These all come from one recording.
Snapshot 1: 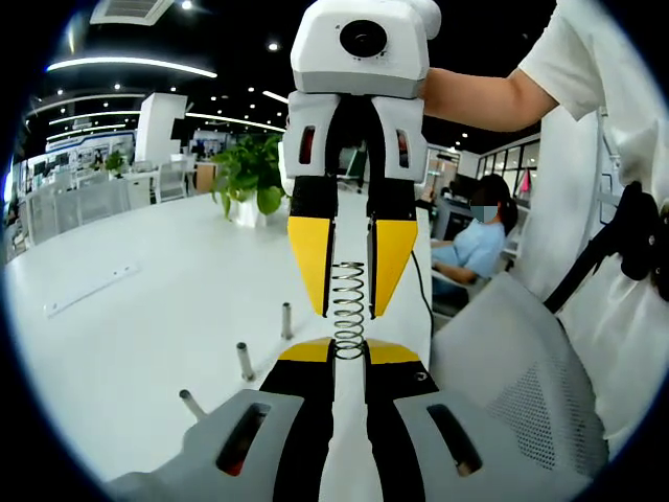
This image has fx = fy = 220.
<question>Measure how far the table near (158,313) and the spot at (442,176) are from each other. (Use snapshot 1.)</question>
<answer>6053 mm</answer>
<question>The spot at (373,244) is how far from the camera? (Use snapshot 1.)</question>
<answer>102 mm</answer>
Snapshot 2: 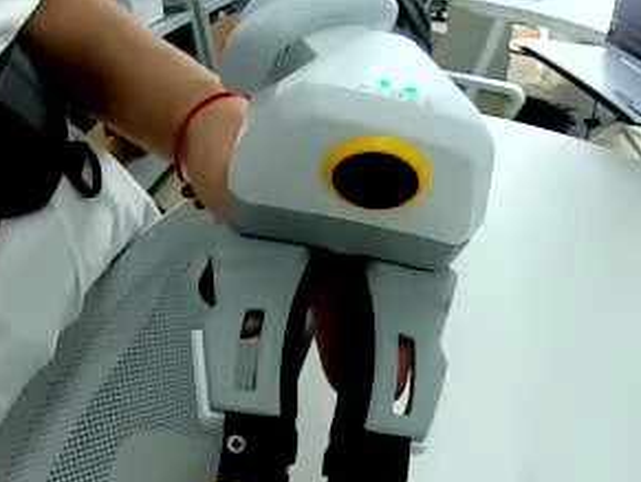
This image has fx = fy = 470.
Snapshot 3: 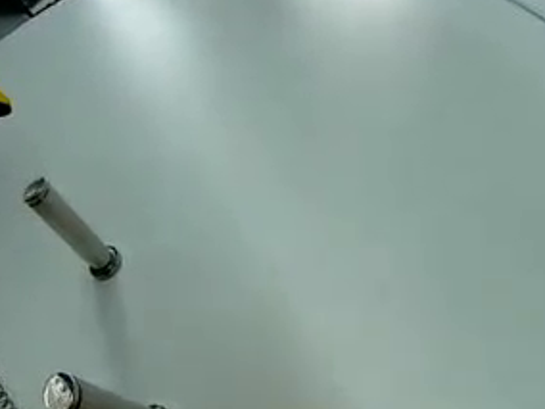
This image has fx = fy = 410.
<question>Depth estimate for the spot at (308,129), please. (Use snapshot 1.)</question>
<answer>111 mm</answer>
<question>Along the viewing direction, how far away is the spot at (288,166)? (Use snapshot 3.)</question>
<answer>195 mm</answer>
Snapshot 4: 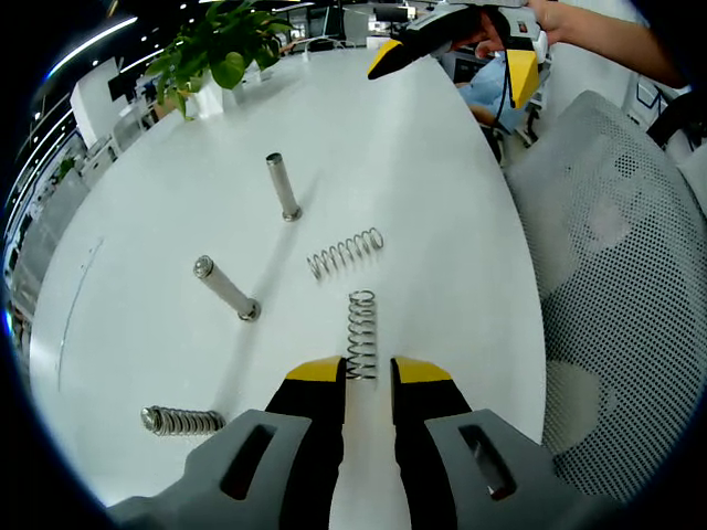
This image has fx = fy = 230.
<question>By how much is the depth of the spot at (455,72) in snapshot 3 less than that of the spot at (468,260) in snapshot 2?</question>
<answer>239 mm</answer>
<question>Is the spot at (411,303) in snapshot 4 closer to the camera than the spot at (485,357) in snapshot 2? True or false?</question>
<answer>True</answer>
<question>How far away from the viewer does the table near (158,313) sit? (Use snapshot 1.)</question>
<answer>251 mm</answer>
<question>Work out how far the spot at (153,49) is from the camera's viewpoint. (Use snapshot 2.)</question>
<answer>240 mm</answer>
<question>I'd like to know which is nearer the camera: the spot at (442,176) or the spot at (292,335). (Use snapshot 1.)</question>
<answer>The spot at (292,335)</answer>
